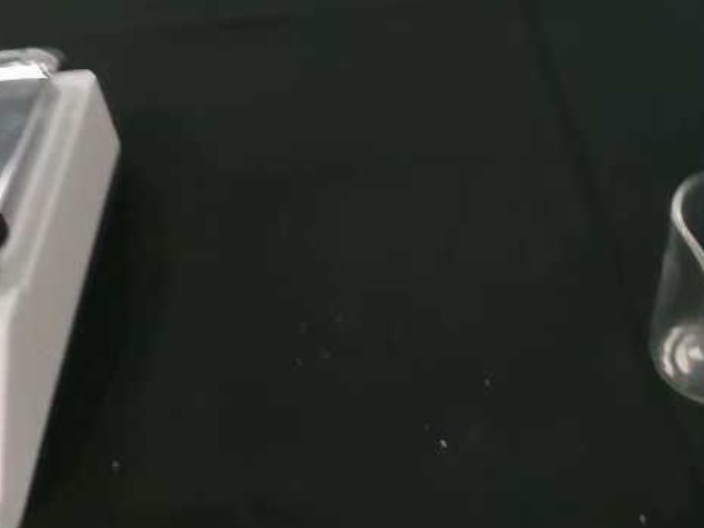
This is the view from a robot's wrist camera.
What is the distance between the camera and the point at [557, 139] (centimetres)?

48 centimetres

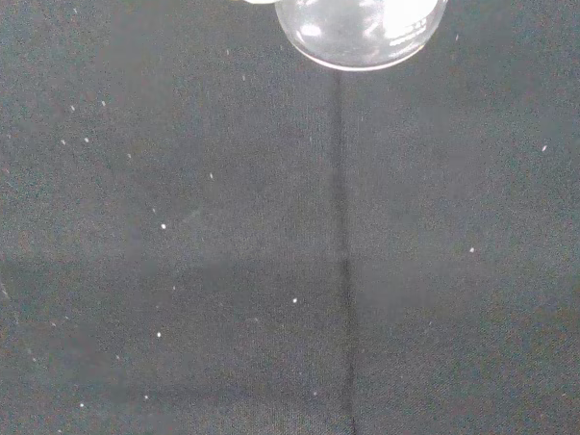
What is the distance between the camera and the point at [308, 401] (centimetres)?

25 centimetres

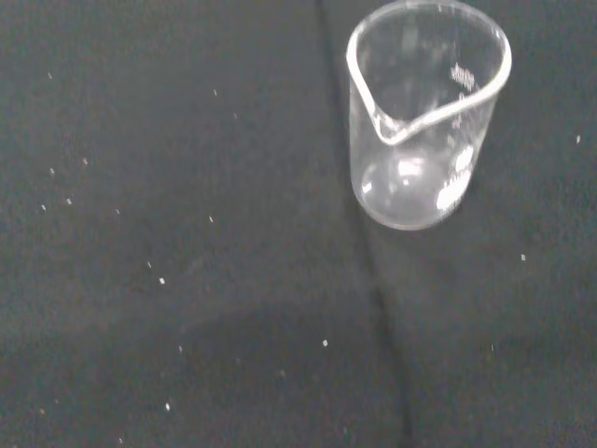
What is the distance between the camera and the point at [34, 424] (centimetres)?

21 centimetres

